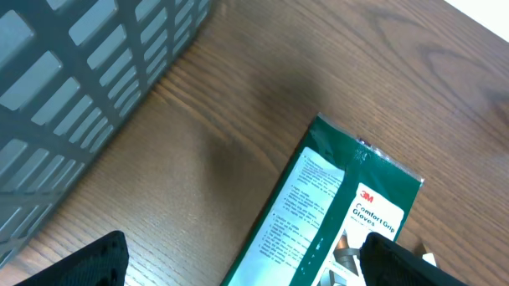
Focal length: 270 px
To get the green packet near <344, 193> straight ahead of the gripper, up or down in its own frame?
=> Down
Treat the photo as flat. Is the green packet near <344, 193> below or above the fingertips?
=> Above
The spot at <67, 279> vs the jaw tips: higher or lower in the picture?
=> Lower
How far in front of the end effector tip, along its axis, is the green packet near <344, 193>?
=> About 162 mm
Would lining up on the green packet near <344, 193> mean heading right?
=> Yes
